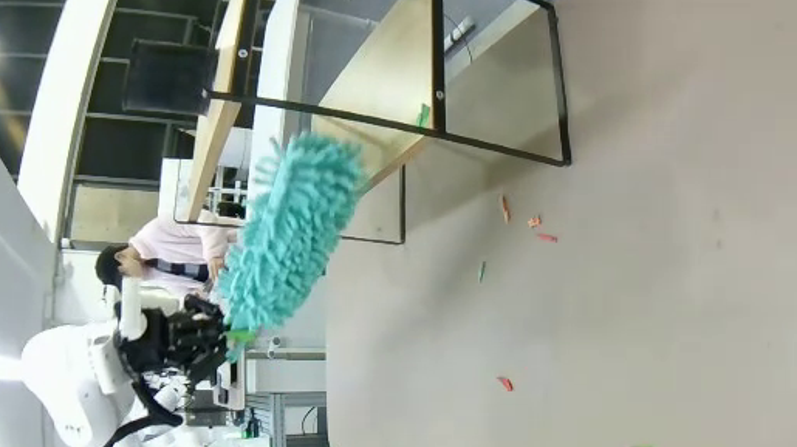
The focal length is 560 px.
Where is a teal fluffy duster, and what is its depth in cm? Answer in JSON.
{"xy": [314, 180], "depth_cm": 53.0}
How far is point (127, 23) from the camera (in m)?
4.600
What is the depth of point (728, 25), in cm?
38.5
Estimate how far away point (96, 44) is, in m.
4.418
